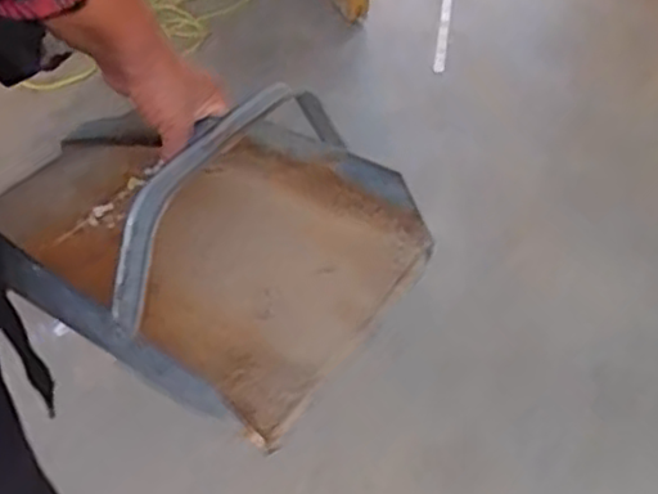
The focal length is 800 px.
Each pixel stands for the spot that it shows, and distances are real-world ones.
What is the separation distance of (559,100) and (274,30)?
2.340ft

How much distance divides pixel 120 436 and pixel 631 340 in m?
0.85

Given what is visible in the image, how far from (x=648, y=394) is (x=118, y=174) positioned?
3.001ft

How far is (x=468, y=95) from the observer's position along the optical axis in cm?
179.1

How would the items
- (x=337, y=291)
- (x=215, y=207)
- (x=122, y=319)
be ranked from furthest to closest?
(x=215, y=207), (x=337, y=291), (x=122, y=319)

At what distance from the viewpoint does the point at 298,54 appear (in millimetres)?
1902

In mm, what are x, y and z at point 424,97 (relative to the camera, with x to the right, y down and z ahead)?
(217, -339, 1809)

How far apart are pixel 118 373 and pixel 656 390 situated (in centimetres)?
81.6

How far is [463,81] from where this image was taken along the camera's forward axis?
1.82 m

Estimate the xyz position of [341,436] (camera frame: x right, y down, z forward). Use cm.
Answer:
(1.7, 26.0, 110.5)

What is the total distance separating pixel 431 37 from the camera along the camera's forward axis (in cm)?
191.2

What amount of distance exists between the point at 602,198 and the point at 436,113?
1.340 ft

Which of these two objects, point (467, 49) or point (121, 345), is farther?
point (467, 49)

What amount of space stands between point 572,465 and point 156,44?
894 mm

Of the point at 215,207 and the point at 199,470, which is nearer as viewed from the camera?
the point at 215,207

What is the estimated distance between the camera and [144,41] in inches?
20.16

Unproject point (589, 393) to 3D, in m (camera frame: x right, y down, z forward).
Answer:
(0.415, 0.233, 1.256)

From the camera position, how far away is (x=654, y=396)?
4.065 ft

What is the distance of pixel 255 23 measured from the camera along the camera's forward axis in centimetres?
202.0

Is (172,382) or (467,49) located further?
(467,49)

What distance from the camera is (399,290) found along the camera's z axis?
67.3 centimetres

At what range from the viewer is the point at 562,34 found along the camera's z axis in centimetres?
194.2

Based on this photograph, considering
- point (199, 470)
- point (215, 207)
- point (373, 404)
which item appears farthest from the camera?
point (373, 404)
